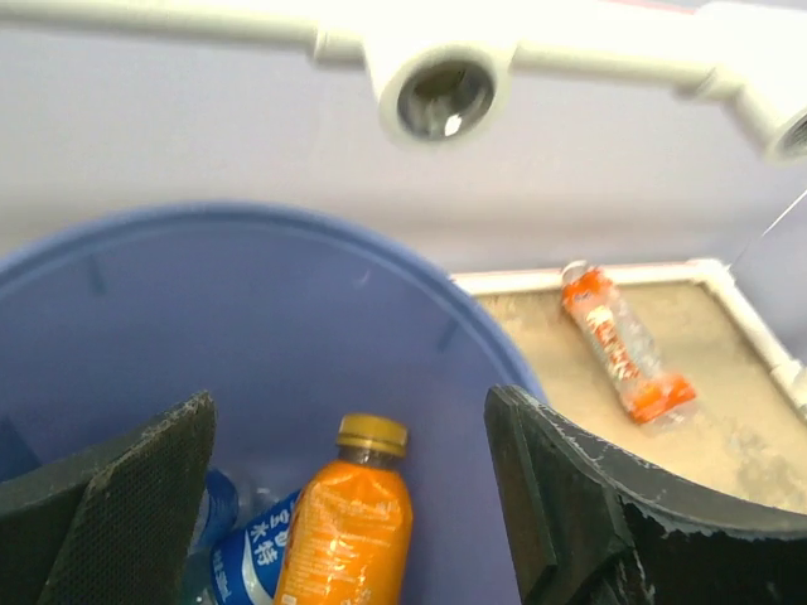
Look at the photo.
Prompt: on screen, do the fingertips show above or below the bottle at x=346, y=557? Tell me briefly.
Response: The fingertips appear above the bottle at x=346, y=557 in the camera image.

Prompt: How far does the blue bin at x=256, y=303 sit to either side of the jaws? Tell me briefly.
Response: 6.2 cm to the left, roughly.

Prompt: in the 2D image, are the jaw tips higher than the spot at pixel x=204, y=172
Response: No.

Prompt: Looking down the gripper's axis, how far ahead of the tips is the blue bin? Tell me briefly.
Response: The blue bin is 11.3 cm ahead.

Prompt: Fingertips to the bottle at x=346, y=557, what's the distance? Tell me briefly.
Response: 15.4 cm from the fingertips.

